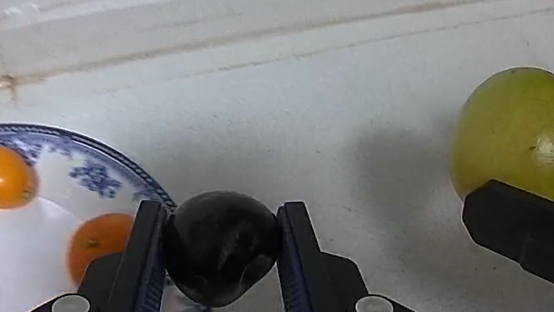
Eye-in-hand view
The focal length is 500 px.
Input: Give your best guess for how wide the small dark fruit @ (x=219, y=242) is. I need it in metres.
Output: 0.027
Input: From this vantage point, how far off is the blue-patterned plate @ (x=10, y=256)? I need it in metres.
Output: 0.223
